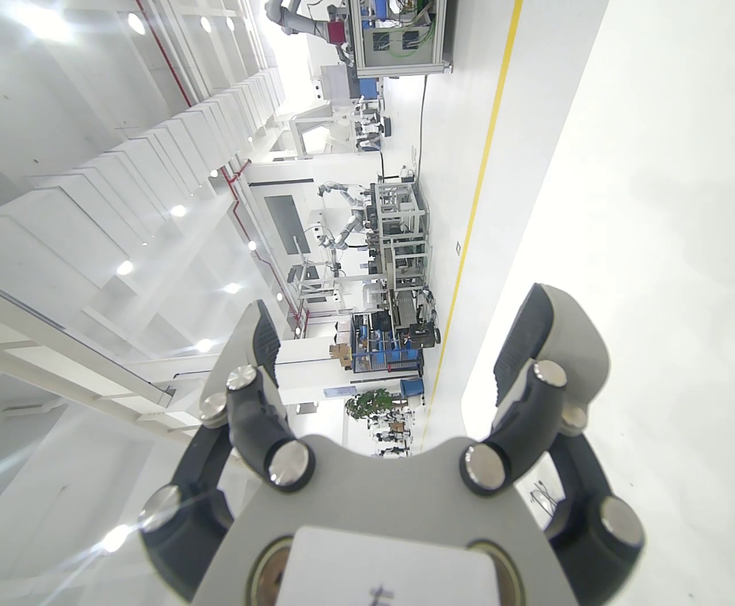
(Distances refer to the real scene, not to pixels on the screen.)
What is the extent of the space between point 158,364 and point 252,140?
550.5cm

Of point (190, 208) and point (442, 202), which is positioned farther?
point (190, 208)

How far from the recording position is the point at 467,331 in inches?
108.93

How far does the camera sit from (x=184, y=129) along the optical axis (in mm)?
3895

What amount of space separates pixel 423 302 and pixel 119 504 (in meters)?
6.260

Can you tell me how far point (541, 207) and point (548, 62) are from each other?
5.040 feet

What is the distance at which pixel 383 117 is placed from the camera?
6.048 m

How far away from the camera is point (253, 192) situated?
639.4 cm

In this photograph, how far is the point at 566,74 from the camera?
1190 millimetres

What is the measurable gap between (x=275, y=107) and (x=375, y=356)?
620.5cm

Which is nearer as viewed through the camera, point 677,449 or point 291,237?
point 677,449

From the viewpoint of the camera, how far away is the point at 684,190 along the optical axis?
0.176m

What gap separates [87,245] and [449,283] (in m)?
4.233

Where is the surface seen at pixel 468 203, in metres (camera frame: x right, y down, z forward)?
(0.754, -0.759, 2.430)

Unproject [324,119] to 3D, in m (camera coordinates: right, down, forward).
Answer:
(-1.542, -3.856, 5.989)

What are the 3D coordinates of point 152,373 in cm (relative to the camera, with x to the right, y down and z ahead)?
(-479.5, 183.7, 517.1)

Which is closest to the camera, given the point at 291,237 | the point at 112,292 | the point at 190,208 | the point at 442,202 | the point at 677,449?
the point at 677,449

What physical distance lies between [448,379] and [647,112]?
387.6cm

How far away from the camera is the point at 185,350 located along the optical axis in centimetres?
551.5

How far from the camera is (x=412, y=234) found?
4.050m

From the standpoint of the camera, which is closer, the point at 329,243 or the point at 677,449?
the point at 677,449

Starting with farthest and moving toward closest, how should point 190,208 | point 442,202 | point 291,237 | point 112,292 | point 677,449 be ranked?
point 291,237
point 190,208
point 112,292
point 442,202
point 677,449

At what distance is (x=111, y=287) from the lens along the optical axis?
393.0 centimetres
